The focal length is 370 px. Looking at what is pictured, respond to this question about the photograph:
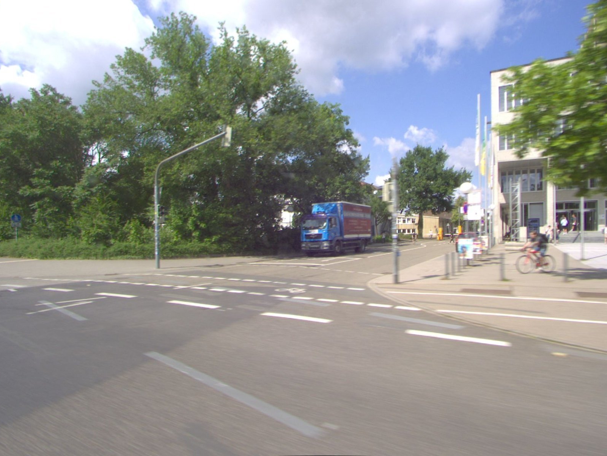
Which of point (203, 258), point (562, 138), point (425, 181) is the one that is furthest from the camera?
point (425, 181)

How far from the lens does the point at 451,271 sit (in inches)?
588

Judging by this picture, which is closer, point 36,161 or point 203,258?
point 203,258

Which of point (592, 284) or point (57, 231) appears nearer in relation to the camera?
point (592, 284)

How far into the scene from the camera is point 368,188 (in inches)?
1978

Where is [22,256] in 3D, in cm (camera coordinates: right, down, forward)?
(-1838, 180, 2541)

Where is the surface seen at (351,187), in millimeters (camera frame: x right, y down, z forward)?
(5120, -4138, 39087)

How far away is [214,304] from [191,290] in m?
2.25

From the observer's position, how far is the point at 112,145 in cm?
2641

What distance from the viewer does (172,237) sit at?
2758 cm

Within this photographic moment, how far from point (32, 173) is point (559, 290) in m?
36.9

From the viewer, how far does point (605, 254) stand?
2466 cm

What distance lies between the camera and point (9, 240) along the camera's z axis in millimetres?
29204

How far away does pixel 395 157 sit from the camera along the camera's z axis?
11922mm

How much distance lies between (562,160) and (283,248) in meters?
22.9

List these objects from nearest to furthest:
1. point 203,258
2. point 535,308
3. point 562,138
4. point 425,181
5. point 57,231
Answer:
point 535,308
point 562,138
point 203,258
point 57,231
point 425,181

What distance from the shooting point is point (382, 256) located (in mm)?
25026

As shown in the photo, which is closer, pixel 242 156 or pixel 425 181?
pixel 242 156

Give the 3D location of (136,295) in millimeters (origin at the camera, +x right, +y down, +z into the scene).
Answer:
(-4301, 1667, 9801)

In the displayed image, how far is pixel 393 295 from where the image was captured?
9.84 meters

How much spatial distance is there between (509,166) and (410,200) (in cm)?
2636

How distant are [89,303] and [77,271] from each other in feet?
34.2

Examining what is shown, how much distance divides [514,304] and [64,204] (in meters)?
30.0
